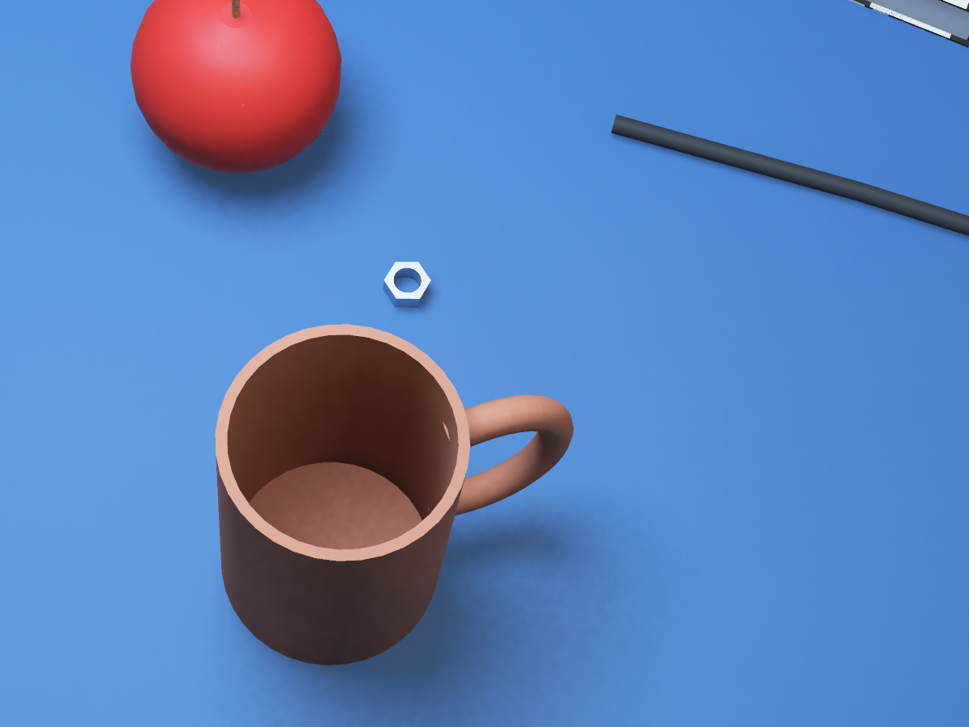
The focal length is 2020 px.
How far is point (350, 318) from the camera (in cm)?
63.7
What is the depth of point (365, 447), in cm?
59.8
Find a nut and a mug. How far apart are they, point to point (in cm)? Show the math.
Nut: pixel (408, 272), depth ≈ 64.2 cm
Mug: pixel (355, 481), depth ≈ 61.1 cm
Difference in the image plane ≈ 6.6 cm
Depth difference = 64.2 − 61.1 = 3.1 cm
Distance = √(difference in the image plane² + depth difference²) = √(6.6² + 3.1²) = 7.3 cm
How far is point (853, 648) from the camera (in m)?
0.61
